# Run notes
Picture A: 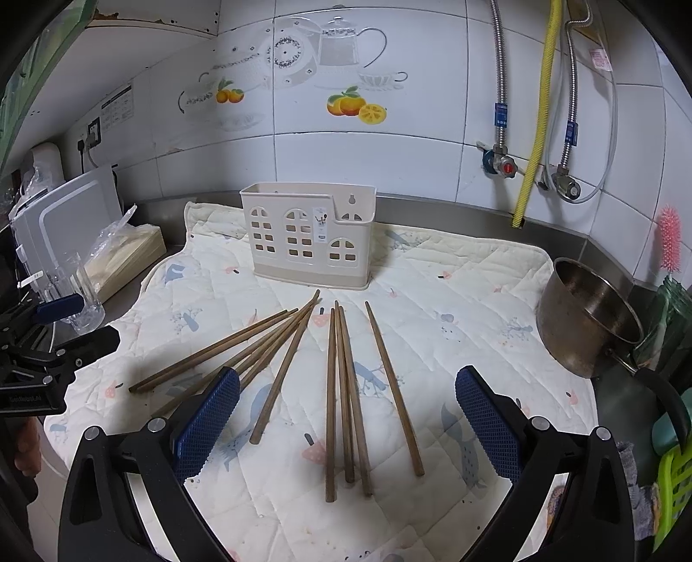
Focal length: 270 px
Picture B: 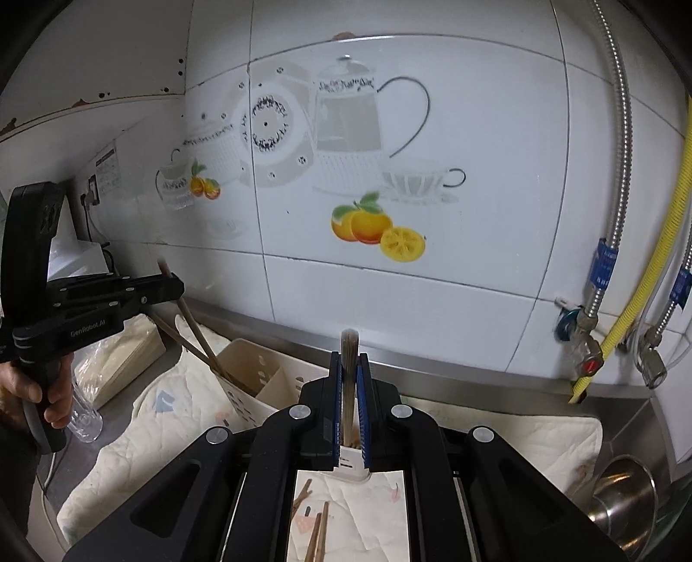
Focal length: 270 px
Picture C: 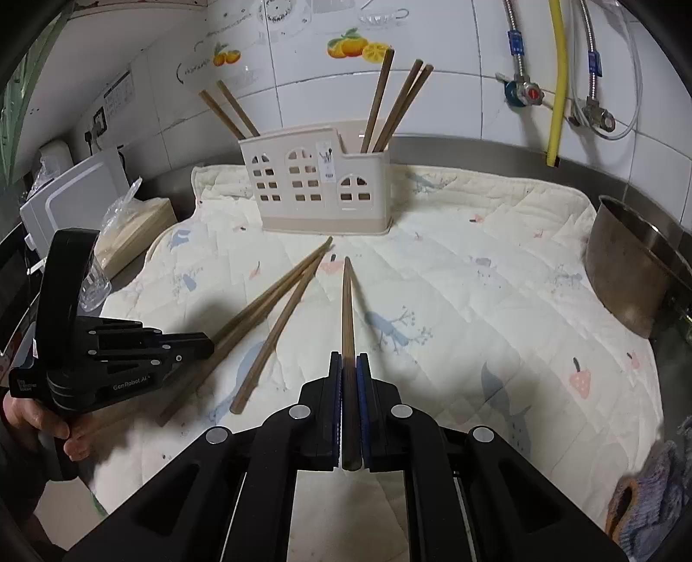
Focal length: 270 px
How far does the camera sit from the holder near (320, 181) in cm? 30.1
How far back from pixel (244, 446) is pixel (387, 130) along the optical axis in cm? 16.9
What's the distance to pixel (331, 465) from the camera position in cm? 6.5
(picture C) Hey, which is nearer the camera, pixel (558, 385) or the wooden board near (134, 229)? pixel (558, 385)
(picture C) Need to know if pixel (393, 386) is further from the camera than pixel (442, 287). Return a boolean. False
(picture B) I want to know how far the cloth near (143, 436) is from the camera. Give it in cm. 29.0
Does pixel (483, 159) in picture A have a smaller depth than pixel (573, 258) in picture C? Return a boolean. False
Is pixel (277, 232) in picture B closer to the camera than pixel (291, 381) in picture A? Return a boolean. False
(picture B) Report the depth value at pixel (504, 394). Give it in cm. 27.2
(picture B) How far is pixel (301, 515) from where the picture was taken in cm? 23.3
